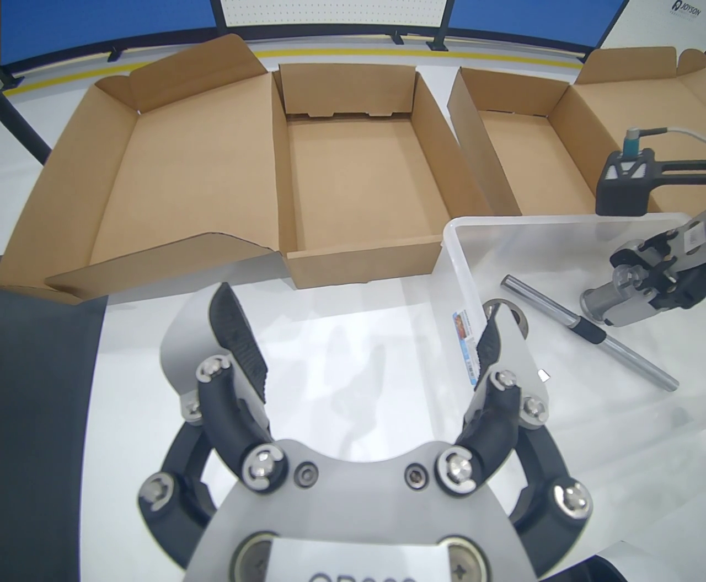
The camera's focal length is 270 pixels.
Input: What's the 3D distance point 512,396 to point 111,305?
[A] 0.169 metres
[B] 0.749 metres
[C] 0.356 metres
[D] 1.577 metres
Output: C
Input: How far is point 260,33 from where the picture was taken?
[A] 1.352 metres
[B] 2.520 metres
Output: A
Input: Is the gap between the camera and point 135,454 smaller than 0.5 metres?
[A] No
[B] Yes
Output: B
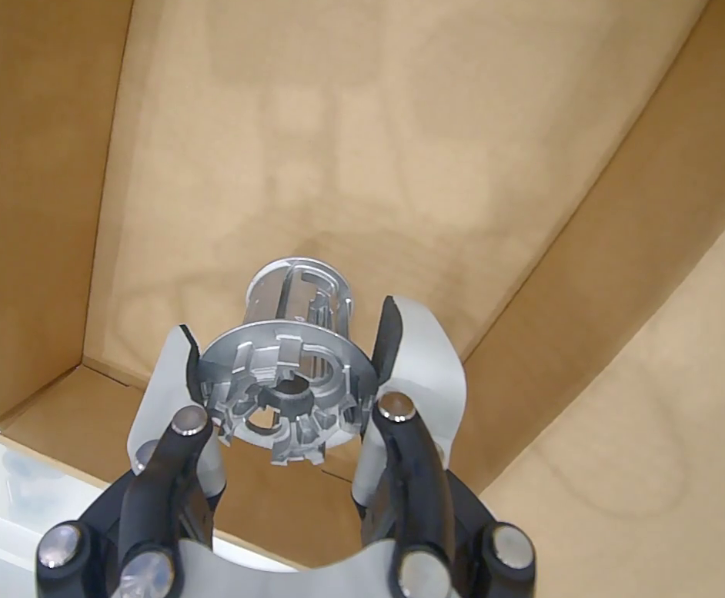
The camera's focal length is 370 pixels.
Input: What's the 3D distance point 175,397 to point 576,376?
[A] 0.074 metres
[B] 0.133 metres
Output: B
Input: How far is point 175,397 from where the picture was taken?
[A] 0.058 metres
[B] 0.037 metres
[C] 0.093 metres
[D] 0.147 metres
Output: C
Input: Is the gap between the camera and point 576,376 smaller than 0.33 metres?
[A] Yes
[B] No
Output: A
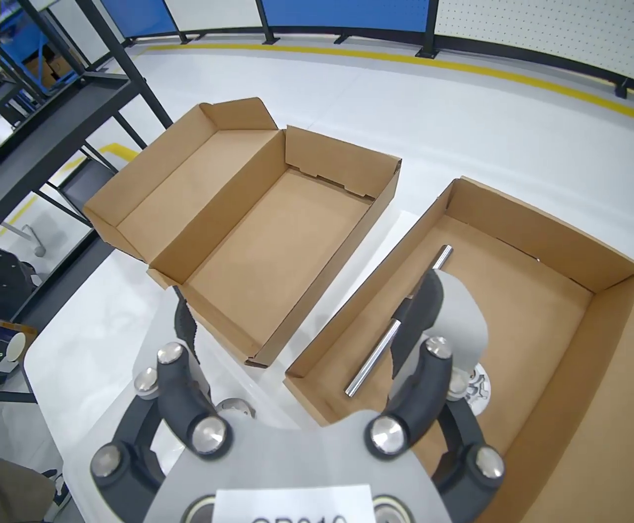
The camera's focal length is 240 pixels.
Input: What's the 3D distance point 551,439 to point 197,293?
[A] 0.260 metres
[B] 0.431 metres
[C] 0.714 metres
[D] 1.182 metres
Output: B
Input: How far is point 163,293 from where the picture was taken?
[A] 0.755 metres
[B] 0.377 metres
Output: B
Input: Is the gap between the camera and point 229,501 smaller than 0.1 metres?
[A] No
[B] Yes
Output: B
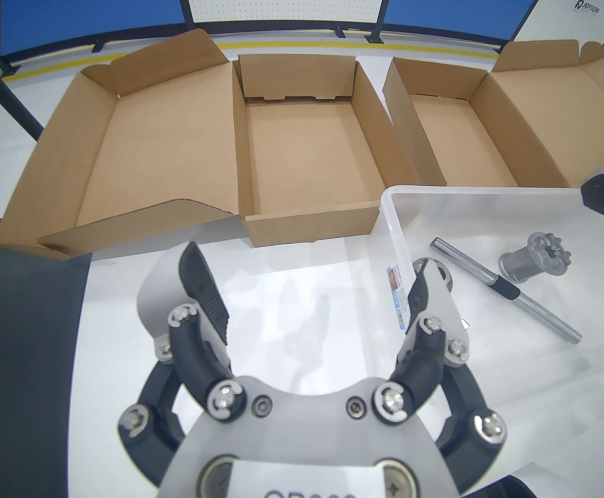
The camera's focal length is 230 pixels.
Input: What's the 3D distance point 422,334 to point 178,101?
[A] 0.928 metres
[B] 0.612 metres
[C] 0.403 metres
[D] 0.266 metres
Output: C
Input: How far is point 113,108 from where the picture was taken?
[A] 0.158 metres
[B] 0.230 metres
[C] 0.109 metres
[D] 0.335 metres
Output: D
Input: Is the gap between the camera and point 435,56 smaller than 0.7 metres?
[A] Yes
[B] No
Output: B
